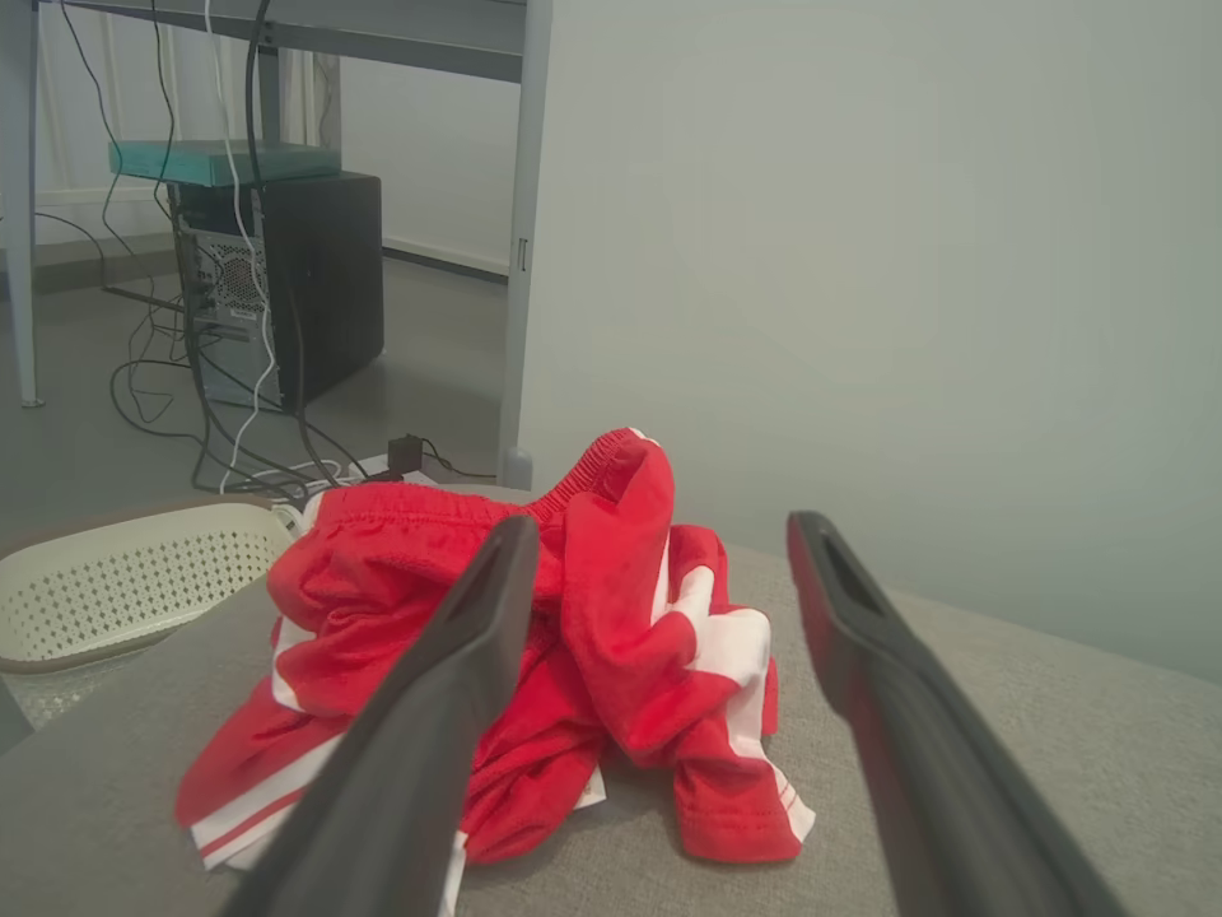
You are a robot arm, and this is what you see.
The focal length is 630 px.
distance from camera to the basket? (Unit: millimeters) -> ~737 mm
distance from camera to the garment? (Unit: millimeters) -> ~221 mm
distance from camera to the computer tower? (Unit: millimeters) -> ~1227 mm
